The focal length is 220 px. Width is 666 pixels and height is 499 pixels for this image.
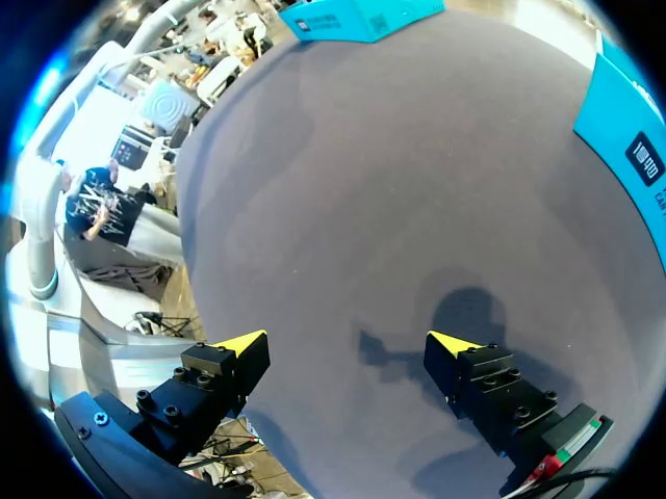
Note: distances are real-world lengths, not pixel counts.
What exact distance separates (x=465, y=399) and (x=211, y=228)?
45.1cm

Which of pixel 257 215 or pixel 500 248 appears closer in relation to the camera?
pixel 500 248

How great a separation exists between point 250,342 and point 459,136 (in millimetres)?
272

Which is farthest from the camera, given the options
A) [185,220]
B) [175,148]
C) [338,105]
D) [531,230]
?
[175,148]

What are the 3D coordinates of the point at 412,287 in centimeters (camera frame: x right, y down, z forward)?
(6.2, 3.0, 20.0)

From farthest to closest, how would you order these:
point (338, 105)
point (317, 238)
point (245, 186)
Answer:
point (245, 186), point (338, 105), point (317, 238)

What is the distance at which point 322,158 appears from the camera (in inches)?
10.89

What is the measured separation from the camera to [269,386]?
249mm

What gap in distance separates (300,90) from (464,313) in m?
0.468

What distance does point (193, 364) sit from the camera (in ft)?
0.194

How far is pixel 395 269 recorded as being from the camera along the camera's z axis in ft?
0.689

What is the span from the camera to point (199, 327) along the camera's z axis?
5.284 feet

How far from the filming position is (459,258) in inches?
7.30

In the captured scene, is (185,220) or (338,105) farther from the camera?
(185,220)

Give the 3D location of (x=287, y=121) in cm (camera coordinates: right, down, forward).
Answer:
(-10.8, -24.4, 33.3)

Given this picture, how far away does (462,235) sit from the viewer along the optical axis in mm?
188

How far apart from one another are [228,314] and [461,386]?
0.336 m

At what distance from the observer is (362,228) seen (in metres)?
0.233

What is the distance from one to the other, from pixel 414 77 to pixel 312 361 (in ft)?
1.371

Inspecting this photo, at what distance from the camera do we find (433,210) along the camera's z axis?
0.204 m

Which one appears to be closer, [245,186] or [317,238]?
[317,238]

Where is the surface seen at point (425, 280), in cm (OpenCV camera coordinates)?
(7.3, 2.3, 19.6)

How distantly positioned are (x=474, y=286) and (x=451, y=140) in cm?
16.2
